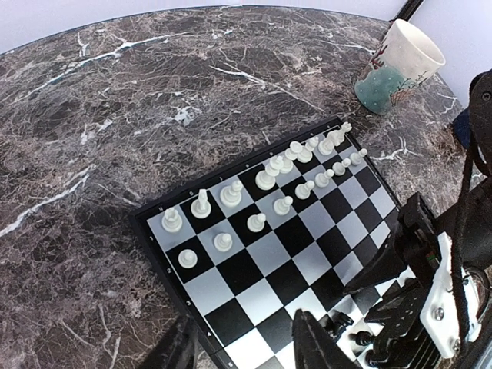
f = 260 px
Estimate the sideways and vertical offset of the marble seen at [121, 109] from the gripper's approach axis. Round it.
It's 6 in left and 2 in up.

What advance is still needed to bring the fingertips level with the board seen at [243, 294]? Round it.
About 4 in, forward only.

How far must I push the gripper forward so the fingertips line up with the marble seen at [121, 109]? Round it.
Still 9 in.

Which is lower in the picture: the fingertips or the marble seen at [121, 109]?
The fingertips are lower in the picture.

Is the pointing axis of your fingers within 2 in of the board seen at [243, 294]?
no

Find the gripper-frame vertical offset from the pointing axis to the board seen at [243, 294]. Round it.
It's 3 in down.

